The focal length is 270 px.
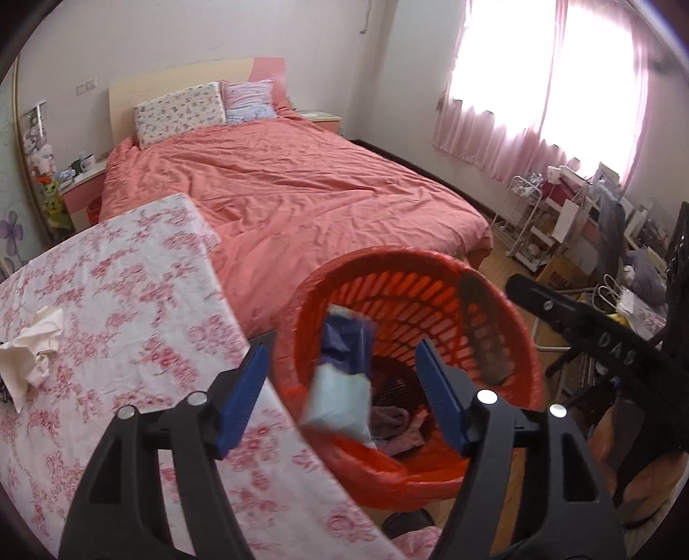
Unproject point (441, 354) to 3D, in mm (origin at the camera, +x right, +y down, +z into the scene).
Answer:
(147, 108, 367)

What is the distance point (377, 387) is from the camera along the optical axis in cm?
41.5

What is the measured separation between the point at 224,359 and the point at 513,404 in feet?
0.930

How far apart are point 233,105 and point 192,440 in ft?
6.915

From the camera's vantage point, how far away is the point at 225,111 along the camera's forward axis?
4.888ft

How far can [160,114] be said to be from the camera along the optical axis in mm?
1177

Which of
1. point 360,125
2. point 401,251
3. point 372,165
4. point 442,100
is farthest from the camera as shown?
point 360,125

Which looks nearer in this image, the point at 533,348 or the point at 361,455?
the point at 361,455

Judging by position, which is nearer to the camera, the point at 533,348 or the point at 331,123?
the point at 533,348

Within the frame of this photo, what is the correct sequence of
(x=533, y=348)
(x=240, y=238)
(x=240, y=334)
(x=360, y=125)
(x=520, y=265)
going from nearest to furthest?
(x=240, y=334)
(x=533, y=348)
(x=240, y=238)
(x=520, y=265)
(x=360, y=125)

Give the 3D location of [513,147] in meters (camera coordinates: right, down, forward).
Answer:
(1.333, -1.049, 1.552)

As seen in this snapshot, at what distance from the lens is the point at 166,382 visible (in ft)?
0.508

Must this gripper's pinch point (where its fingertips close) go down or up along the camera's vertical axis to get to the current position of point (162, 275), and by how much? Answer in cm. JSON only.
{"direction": "up", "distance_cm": 4.2}

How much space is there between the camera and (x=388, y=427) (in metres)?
0.351

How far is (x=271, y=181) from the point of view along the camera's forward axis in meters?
0.948

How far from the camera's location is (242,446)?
5.42 inches

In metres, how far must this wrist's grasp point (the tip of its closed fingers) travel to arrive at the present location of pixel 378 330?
0.274

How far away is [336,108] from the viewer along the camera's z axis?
2.356 m

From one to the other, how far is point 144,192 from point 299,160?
0.714 m

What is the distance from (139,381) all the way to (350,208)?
0.752m

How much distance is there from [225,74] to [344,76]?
128.4 cm

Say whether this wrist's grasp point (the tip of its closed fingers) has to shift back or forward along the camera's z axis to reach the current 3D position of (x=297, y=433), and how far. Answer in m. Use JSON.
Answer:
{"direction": "forward", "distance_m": 0.021}

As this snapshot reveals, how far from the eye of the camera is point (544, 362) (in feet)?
3.390

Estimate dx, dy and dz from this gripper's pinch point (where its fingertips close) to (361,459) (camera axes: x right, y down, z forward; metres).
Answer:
(0.013, 0.088, 0.023)

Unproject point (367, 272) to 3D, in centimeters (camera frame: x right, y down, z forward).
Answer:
(3.0, -1.1, 31.4)

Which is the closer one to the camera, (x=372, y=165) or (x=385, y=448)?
(x=385, y=448)

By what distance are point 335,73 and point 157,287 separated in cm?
276.5
